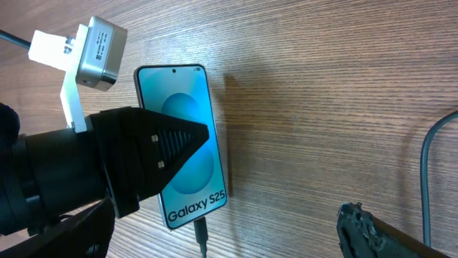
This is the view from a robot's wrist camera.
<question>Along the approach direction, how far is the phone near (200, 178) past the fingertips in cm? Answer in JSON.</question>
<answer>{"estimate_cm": 11.1}</answer>
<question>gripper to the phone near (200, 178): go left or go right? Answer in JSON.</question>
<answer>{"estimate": "left"}</answer>
